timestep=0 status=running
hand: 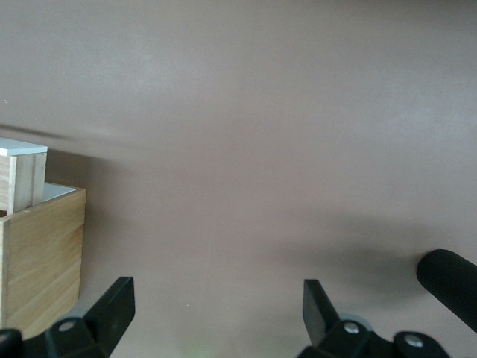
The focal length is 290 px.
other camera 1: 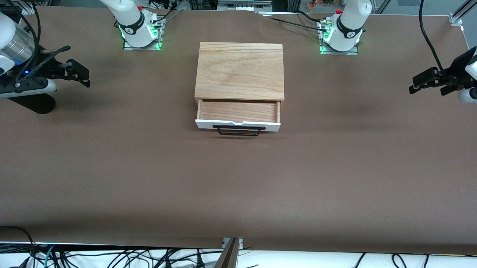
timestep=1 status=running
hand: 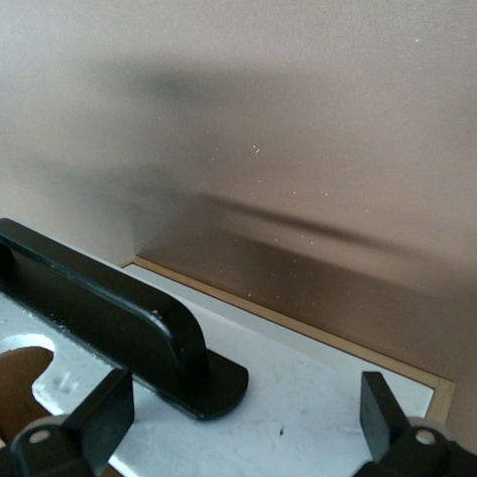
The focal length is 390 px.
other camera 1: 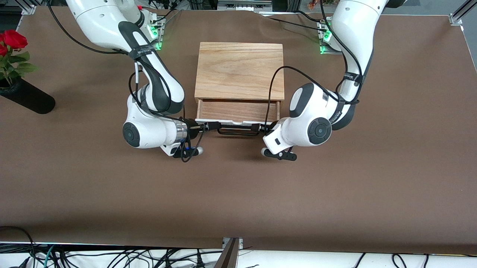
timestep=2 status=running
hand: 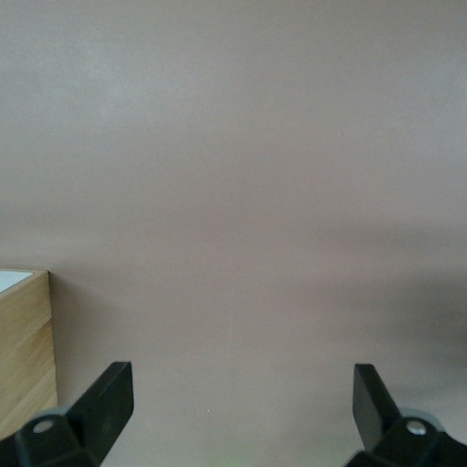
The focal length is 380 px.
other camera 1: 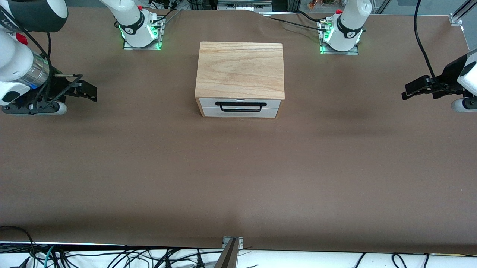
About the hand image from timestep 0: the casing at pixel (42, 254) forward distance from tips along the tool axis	12 inches
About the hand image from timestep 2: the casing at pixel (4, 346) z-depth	18 inches
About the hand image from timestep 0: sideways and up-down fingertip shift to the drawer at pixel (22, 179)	12 inches left; 1 inch up
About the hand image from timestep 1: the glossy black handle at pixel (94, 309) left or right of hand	Left
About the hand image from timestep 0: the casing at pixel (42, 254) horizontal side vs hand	Left
